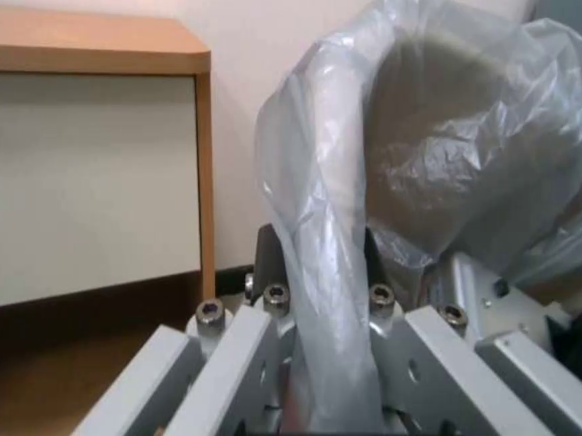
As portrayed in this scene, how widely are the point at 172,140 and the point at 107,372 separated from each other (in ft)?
1.158

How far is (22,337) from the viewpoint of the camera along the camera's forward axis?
0.508 metres

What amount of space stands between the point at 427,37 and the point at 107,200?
0.855 feet

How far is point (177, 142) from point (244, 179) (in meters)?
0.383

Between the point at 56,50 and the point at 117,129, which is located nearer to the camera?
the point at 56,50

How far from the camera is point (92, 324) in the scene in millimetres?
547

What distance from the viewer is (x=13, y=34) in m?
0.240

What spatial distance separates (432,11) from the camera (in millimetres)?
110

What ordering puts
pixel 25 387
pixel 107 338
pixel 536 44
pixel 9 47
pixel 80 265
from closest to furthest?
pixel 536 44, pixel 9 47, pixel 80 265, pixel 25 387, pixel 107 338

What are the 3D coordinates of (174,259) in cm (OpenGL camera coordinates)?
(-11.4, -3.0, -31.2)

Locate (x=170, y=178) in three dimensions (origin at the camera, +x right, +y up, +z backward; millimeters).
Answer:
(-108, 27, -285)

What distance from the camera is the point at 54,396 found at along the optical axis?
0.443m

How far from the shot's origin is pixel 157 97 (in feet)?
0.852

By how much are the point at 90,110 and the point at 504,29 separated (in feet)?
0.867

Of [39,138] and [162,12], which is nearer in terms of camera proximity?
[39,138]

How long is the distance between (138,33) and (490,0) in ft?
2.523

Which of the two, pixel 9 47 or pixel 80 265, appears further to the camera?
pixel 80 265

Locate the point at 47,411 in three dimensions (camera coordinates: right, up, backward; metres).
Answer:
(-0.329, -0.197, -0.427)

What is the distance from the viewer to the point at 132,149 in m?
0.266

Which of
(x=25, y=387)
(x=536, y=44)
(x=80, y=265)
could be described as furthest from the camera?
(x=25, y=387)

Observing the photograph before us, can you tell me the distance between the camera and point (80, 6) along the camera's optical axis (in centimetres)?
47.3

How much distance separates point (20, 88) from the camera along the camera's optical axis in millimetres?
222

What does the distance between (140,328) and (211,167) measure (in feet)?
1.179
